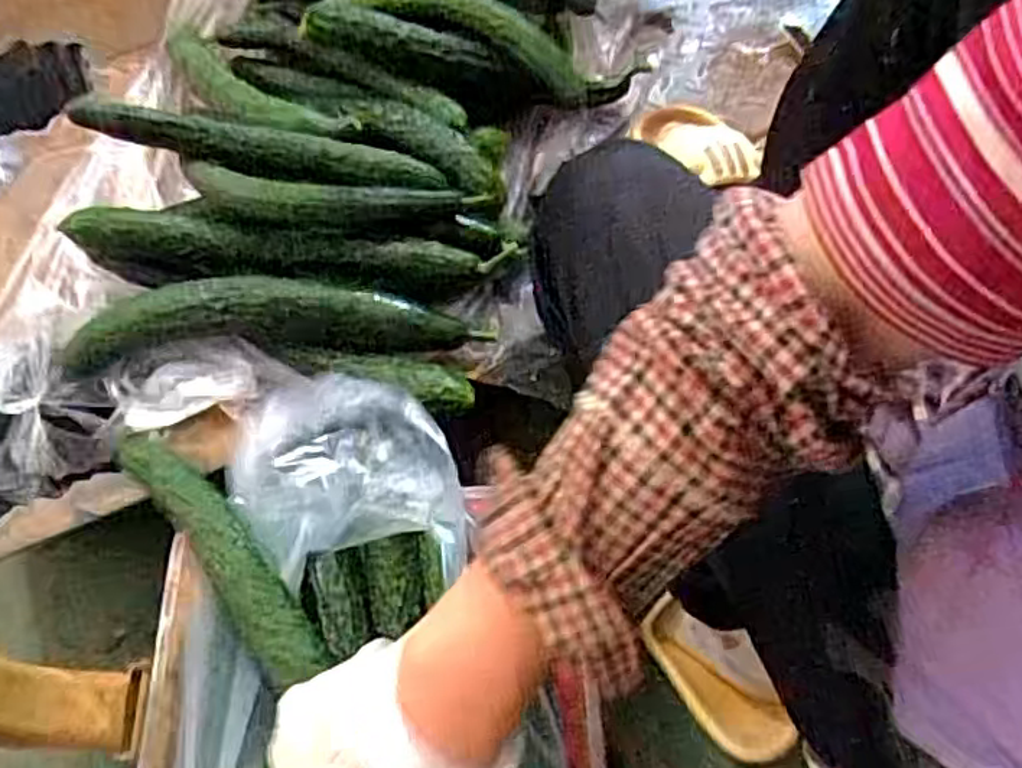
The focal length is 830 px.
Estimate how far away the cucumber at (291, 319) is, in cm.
67.9
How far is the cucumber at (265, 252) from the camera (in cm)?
68.8
